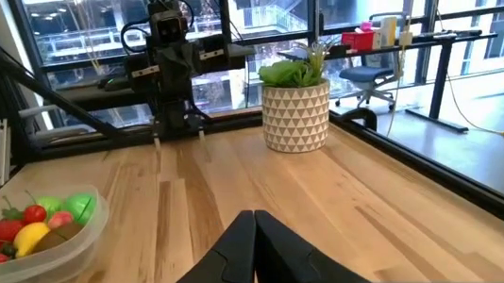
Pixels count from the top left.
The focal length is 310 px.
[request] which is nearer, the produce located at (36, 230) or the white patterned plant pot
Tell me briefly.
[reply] The produce.
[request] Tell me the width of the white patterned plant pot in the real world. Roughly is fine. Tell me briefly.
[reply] I'd estimate 13 centimeters.
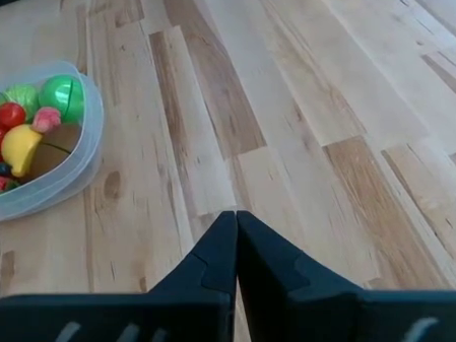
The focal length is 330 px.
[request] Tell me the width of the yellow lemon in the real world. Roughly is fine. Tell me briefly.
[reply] I'd estimate 3 centimeters.
